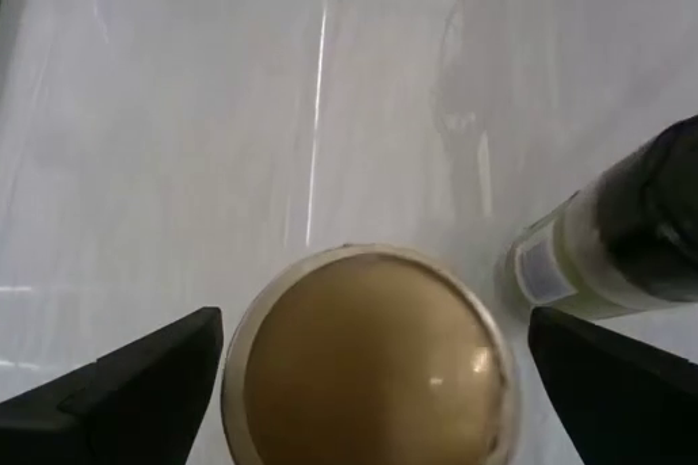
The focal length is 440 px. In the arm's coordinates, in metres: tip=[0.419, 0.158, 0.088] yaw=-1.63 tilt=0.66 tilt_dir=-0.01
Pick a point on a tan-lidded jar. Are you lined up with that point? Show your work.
Tan-lidded jar: pixel (369, 400)
Spot straight below the gripper: (378, 324)
Error right in the picture ≈ -0.003 m
Error up in the picture ≈ -0.018 m
Picture right, in the arm's axes = (cos(yaw), sin(yaw)) = (cos(-1.63), sin(-1.63)) = (-0.059, -0.998)
Picture up, in the arm's axes = (-sin(yaw), cos(yaw)) = (0.998, -0.059)
Move = error right · picture right + error up · picture up = -0.003 · (-0.059, -0.998) + (-0.018) · (0.998, -0.059) = (-0.018, 0.004) m
Target = tip + move = (0.419, 0.158) + (-0.018, 0.004) = (0.401, 0.162) m
Distance to move = √((-0.018)² + 0.004²) = 0.018 m
Lined up (within 0.02 m)? 0.018 < 0.02, so yes
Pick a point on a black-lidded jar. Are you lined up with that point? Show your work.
Black-lidded jar: pixel (652, 243)
Spot straight below the gripper: (378, 324)
Error right in the picture ≈ 0.066 m
Error up in the picture ≈ 0.018 m
Picture right, in the arm's axes = (cos(yaw), sin(yaw)) = (cos(-1.63), sin(-1.63)) = (-0.059, -0.998)
Picture up, in the arm's axes = (-sin(yaw), cos(yaw)) = (0.998, -0.059)
Move = error right · picture right + error up · picture up = 0.066 · (-0.059, -0.998) + 0.018 · (0.998, -0.059) = (0.014, -0.067) m
Target = tip + move = (0.419, 0.158) + (0.014, -0.067) = (0.433, 0.091) m
Distance to move = √(0.014² + (-0.067)²) = 0.068 m
Lined up (within 0.02 m)? 0.068 ≥ 0.02, so no
